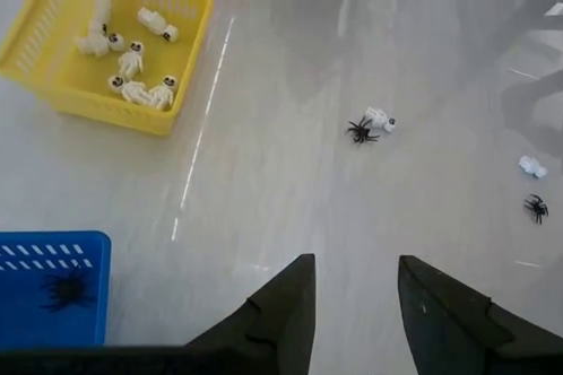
<question>Fill the blank with right or left so the sentence is incorrect for the camera view: 'The gripper is not to the ___ of the black spider seen at 67,287.'</question>
<answer>Right</answer>
<question>Would the yellow basket seen at 65,75 mostly fit inside a crop of the image's right half?</question>
<answer>No</answer>
<question>Holding the black spider seen at 67,287 still, which way must the gripper be shifted, left or right as the camera sees it, to end up at the black spider seen at 67,287?</question>
<answer>Left</answer>
